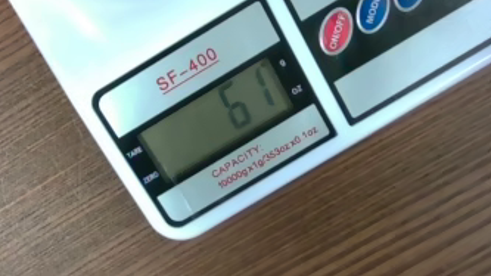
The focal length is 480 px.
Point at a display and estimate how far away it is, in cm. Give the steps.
Location: (246, 101)
Edge pixels: (155, 158), (279, 82)
Span in the image = sqrt((279 - 155)**2 + (158 - 82)**2) = 145 px
True span ~ 5.0 cm
Distance = focal length * true span / span in the image = 480 * 5.0 / 145 = 16.6 cm
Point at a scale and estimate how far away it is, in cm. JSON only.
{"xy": [238, 62], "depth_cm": 16.1}
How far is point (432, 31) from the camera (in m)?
0.163
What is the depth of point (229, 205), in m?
0.170
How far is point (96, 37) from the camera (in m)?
0.158
